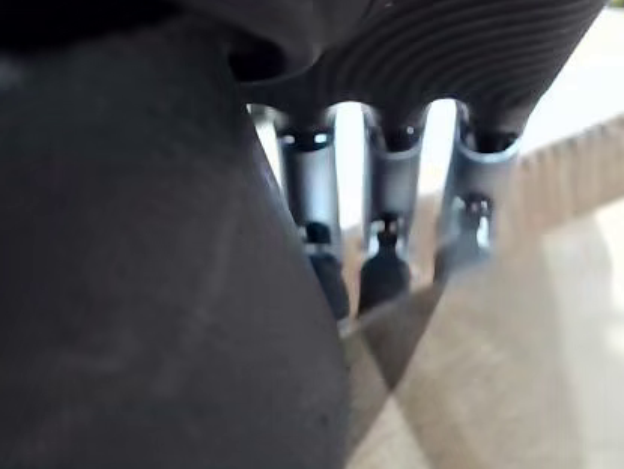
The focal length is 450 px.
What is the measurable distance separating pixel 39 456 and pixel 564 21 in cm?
8.9

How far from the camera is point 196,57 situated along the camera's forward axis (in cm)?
5.7

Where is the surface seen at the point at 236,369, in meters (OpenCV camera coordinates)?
(-0.010, 0.019, 0.063)

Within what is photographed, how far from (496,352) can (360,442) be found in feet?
0.123

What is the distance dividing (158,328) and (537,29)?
0.069 meters

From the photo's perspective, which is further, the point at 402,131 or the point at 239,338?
the point at 402,131

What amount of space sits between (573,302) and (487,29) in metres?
0.067

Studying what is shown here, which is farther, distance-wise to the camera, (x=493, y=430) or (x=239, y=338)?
(x=493, y=430)

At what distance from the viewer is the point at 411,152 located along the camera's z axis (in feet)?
0.363

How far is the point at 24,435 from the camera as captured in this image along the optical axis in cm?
4.5

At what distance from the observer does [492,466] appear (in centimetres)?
8.5

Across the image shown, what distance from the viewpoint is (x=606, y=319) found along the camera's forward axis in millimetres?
98

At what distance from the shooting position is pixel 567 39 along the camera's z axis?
75 millimetres

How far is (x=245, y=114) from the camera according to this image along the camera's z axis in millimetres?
68

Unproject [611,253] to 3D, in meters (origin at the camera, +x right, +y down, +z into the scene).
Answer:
(0.075, 0.005, 0.112)

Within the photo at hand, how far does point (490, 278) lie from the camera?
4.62 inches

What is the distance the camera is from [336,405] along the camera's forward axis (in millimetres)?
85

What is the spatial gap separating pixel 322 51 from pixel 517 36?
30 millimetres

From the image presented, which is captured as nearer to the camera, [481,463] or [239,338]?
[239,338]

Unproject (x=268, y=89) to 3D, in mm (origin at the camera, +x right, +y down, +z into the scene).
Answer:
(-8, -26, 87)

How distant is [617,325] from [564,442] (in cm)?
3.0
